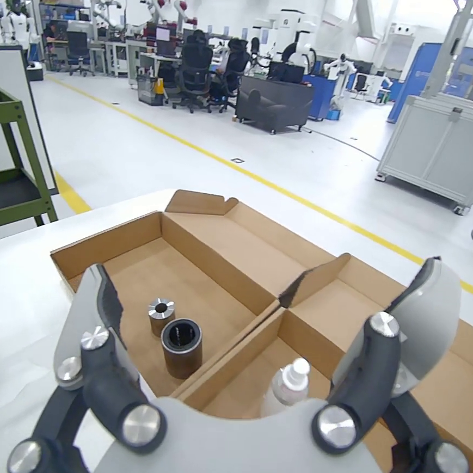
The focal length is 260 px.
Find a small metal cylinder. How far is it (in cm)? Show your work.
Location: (162, 313)
Edge pixels: (150, 326), (170, 301)
Size in pixels = √((170 − 150)² + (326 − 301)²) = 32 px
Real size ≈ 4.6 cm
Distance from the camera = focal length × real size / size in pixels = 260 × 4.6 / 32 = 37.4 cm
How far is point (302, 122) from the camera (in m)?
3.610
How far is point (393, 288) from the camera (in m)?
0.499
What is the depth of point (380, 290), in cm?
50.4
